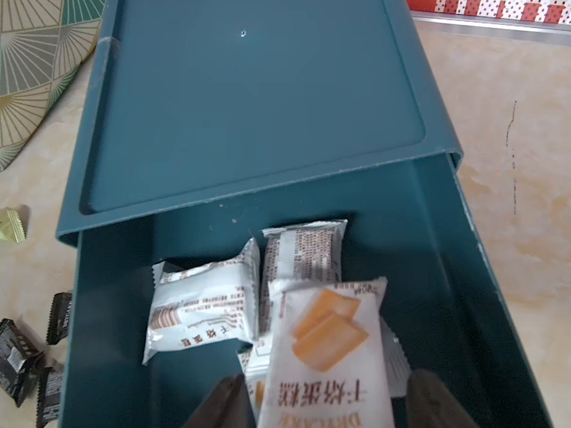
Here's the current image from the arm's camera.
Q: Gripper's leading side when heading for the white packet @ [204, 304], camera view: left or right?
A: left
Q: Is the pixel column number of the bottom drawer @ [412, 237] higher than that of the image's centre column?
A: yes
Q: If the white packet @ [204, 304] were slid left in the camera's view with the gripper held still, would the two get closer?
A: no
